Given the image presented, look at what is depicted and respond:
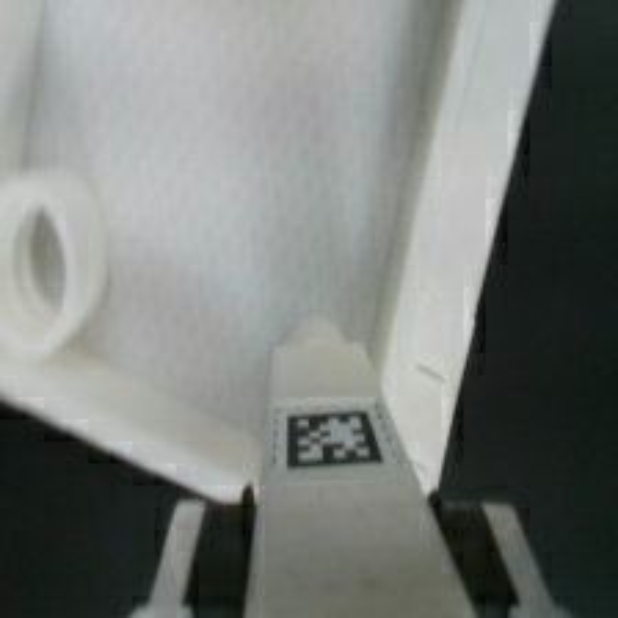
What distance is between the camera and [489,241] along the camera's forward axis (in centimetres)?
15.3

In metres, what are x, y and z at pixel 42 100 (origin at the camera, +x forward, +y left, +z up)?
(0.166, 0.103, 0.043)

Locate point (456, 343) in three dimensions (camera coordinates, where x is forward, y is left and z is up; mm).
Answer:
(157, -51, -8)

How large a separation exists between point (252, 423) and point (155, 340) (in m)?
0.044

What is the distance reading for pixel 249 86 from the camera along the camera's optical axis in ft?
0.551

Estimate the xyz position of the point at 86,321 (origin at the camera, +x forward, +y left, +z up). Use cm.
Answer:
(17.5, 9.1, -0.4)

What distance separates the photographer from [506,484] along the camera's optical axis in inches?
7.54

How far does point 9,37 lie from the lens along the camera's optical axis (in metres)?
0.149

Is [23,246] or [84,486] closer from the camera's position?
[23,246]

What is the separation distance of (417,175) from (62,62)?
0.442 feet

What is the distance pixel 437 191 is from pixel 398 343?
33 mm

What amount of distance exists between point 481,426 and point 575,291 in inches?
1.96

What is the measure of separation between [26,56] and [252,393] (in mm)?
109

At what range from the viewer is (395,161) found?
173mm

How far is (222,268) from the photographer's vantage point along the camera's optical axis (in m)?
0.176

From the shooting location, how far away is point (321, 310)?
179 millimetres

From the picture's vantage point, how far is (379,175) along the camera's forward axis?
17.3cm

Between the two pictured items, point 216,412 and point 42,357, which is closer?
point 42,357

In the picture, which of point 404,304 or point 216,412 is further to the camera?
point 216,412

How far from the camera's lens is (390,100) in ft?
0.557

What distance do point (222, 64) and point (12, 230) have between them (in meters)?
0.080
